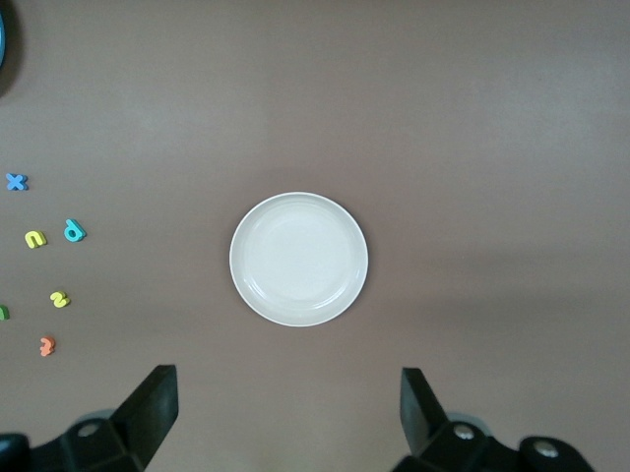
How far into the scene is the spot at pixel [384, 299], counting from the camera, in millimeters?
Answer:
575 mm or so.
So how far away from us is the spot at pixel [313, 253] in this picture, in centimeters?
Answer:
It's about 56 cm away.
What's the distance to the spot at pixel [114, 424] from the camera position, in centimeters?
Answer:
It's 11 cm away.
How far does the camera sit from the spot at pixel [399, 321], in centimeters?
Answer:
58 cm from the camera.
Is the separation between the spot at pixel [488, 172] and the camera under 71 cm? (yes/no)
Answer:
yes
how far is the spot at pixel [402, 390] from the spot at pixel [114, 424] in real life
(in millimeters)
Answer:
roughly 100 mm
